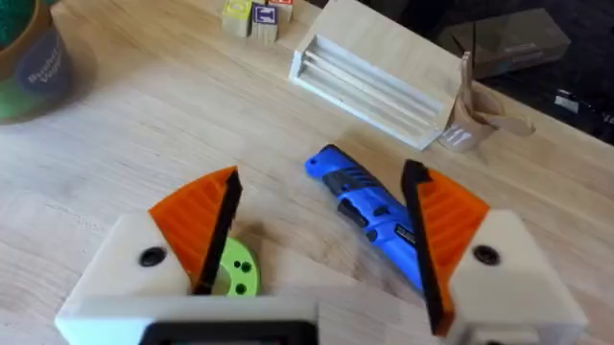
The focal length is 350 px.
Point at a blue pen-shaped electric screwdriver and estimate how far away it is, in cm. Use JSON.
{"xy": [369, 205], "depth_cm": 35.3}
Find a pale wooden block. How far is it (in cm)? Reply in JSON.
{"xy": [237, 29], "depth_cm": 44.6}
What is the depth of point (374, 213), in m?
0.350
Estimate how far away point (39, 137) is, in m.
0.356
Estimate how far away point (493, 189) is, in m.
0.436
